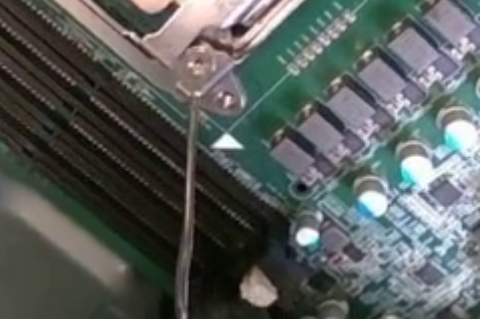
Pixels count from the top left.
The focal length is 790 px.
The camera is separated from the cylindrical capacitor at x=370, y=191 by 204 mm.
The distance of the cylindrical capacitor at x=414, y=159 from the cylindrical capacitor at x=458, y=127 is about 13 mm.
